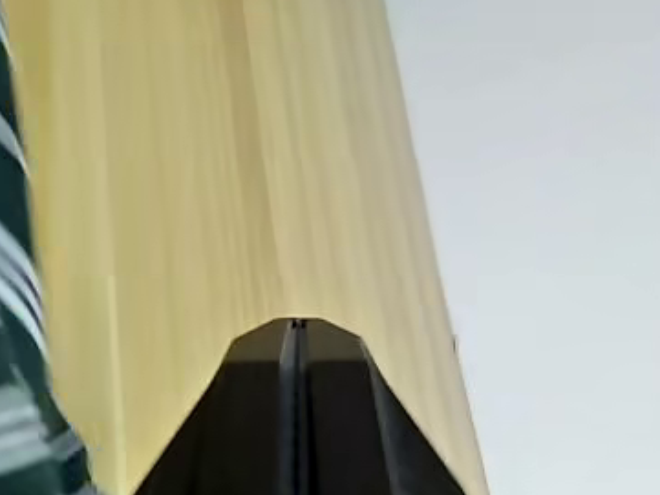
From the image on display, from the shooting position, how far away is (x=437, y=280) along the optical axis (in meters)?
0.626

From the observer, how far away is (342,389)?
0.070 meters

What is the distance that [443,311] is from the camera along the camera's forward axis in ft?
2.015

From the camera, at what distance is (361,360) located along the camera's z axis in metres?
0.075

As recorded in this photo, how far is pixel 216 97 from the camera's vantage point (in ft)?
0.983

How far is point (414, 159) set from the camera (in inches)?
25.99

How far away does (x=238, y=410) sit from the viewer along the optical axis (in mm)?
67

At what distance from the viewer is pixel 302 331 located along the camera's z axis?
0.275 ft
